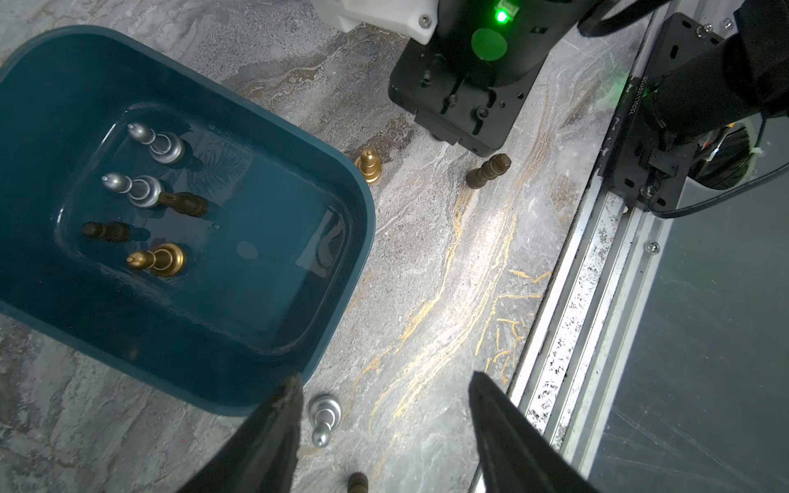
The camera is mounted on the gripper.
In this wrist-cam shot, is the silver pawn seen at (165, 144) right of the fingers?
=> nope
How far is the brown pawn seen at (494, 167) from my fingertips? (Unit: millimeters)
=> 169 millimeters
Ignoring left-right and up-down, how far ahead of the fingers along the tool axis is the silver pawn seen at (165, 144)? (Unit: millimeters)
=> 158 millimeters
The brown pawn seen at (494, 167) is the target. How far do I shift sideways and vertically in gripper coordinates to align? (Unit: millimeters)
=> right: 80 millimeters, up: 36 millimeters
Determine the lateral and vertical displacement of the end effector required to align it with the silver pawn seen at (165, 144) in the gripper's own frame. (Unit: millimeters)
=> left: 174 millimeters, up: 48 millimeters
